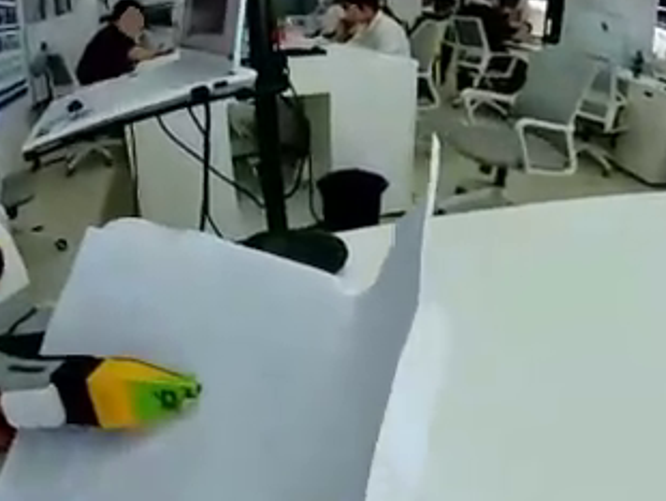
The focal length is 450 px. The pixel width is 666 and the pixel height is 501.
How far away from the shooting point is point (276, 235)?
1.305 feet

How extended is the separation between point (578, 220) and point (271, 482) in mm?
460

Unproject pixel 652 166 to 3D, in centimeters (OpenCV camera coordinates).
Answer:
(229.6, -72.0, 268.6)

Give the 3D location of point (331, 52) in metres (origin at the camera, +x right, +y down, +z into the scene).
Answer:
(-0.015, -0.913, 1.940)

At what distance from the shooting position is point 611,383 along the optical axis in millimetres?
263

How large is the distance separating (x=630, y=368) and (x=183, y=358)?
0.304 m

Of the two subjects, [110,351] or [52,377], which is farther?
[110,351]

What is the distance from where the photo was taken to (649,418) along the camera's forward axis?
23.3cm

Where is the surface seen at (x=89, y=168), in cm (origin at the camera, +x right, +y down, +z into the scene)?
(-188.6, -69.9, 313.1)

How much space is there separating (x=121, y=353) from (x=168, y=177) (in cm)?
143.3

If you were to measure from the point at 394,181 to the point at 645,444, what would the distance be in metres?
1.896

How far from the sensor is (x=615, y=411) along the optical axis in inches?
9.50

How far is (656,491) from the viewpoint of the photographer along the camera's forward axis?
186 mm

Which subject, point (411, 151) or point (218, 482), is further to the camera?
point (411, 151)

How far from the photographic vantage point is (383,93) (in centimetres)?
185.8

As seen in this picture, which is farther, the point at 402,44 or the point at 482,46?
the point at 482,46

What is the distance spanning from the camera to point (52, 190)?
2816 mm

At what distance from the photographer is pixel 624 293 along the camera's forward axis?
357 mm

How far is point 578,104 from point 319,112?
3.679ft

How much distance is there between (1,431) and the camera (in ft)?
0.683

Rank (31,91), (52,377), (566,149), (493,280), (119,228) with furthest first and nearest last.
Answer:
1. (31,91)
2. (566,149)
3. (493,280)
4. (119,228)
5. (52,377)

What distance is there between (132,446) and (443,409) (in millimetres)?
182

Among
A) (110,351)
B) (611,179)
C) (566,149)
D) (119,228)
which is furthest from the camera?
(611,179)
